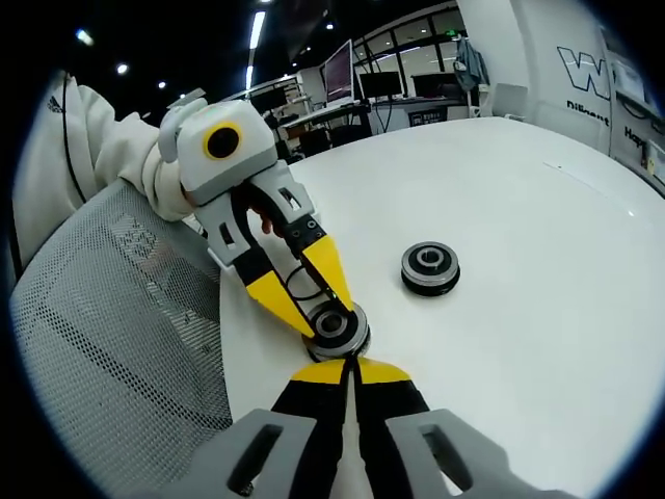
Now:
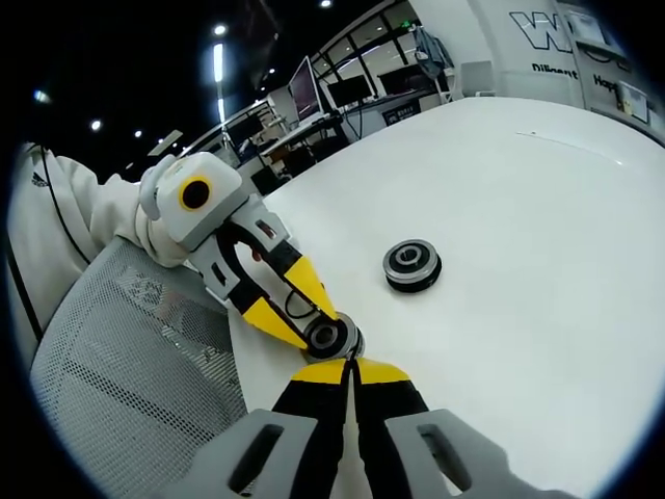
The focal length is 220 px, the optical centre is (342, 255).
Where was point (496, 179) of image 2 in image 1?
[519, 202]
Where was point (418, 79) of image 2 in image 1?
[451, 88]
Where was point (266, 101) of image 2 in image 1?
[295, 77]
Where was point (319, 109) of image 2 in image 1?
[350, 94]
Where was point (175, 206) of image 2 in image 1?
[196, 150]
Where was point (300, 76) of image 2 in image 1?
[338, 58]
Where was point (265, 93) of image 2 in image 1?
[296, 69]
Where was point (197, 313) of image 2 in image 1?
[186, 274]
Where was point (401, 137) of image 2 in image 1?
[431, 139]
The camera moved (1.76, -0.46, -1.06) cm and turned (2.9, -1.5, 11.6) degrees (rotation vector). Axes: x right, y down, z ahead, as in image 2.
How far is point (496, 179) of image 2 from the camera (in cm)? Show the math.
Match in image 1: (519, 202)
Lens distortion: too large to triangulate
Depth by eye ≈ 20.7 cm
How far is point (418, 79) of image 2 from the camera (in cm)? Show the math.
Match in image 1: (451, 88)
Lens distortion: too large to triangulate
Depth by eye ≈ 174.0 cm
